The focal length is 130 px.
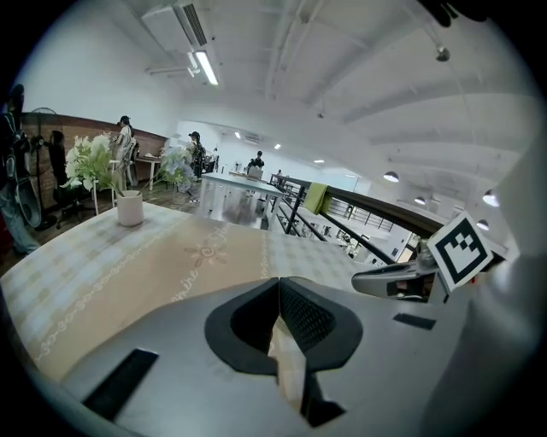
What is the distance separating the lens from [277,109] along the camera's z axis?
2682 millimetres

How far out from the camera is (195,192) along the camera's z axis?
2.892 m

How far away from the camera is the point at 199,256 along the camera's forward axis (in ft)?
0.914

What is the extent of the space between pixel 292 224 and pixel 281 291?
58.21 inches

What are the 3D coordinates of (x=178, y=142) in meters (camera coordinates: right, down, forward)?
(-2.577, -2.025, 2.753)

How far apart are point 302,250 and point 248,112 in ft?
11.796

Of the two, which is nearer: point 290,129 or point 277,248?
point 277,248

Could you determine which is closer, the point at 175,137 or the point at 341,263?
the point at 341,263

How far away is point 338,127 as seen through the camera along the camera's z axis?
2.830 meters

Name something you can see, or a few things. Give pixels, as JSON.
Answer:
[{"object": "vase", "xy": [131, 206]}]

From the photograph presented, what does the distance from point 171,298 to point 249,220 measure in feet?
7.135

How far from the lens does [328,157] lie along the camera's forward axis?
127.81 inches

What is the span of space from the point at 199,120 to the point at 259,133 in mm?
1622

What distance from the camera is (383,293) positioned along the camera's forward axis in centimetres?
12.6

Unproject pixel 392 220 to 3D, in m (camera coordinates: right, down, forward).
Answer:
(0.473, 0.017, 0.405)

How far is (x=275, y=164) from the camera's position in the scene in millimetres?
4528

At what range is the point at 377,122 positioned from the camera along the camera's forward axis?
216.6 centimetres

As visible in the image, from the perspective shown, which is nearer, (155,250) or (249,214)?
(155,250)
